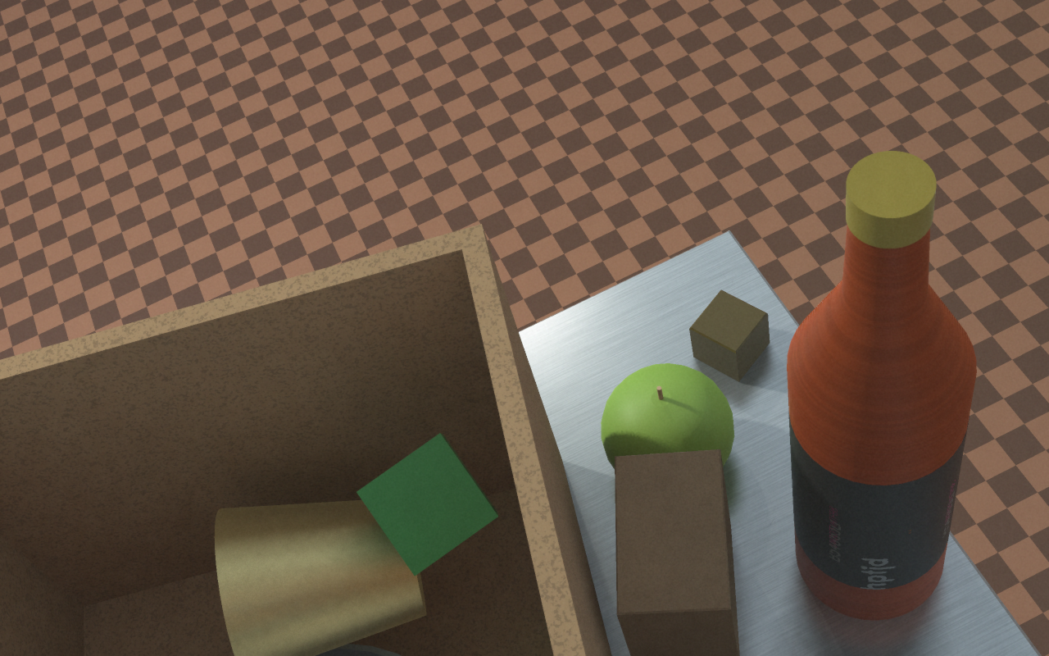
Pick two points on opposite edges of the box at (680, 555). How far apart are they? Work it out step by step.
Physical size ≈ 5.4 cm
Edges: (617, 560), (732, 552)
Apparent size = √((732 - 617)² + (560 - 552)²) = 115 px
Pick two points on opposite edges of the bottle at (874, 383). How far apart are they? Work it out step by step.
Physical size ≈ 7.3 cm
Edges: (787, 369), (971, 400)
Apparent size = √((971 - 787)² + (400 - 369)²) = 187 px
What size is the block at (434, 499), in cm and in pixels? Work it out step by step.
Physical size ≈ 4.7 cm
Edges: (385, 534), (471, 473)
Apparent size = √((471 - 385)² + (534 - 473)²) = 105 px
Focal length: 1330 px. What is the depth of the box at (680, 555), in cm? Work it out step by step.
Distance = focal length · physical size / apparent size = 1330 · 5.4 / 115 = 62.5 cm
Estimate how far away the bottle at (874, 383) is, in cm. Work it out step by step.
Distance = focal length · physical size / apparent size = 1330 · 7.3 / 187 = 51.9 cm
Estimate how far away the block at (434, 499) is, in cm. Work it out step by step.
Distance = focal length · physical size / apparent size = 1330 · 4.7 / 105 = 59.5 cm
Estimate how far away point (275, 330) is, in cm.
59.9
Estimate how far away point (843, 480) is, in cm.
56.4
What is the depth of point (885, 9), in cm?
205.3
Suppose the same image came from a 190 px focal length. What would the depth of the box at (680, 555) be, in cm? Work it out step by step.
Distance = focal length · physical size / apparent size = 190 · 5.4 / 115 = 8.9 cm
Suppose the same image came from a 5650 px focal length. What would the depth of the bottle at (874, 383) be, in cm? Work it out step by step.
Distance = focal length · physical size / apparent size = 5650 · 7.3 / 187 = 220.6 cm
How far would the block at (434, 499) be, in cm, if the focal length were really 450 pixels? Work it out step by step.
Distance = focal length · physical size / apparent size = 450 · 4.7 / 105 = 20.1 cm
